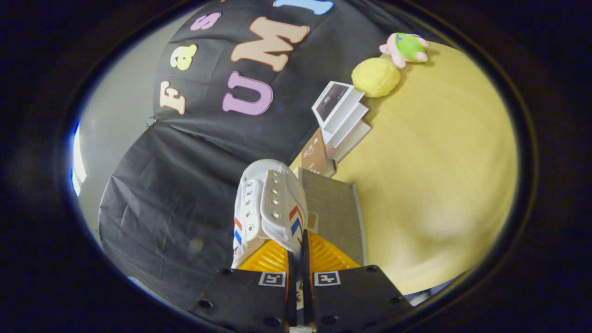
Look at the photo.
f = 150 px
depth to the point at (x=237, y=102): 33 inches
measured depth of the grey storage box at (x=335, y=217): 11 inches
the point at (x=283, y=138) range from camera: 41 inches
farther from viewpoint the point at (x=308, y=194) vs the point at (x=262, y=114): the point at (x=262, y=114)
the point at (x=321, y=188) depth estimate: 12 inches
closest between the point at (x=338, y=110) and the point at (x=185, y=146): the point at (x=338, y=110)
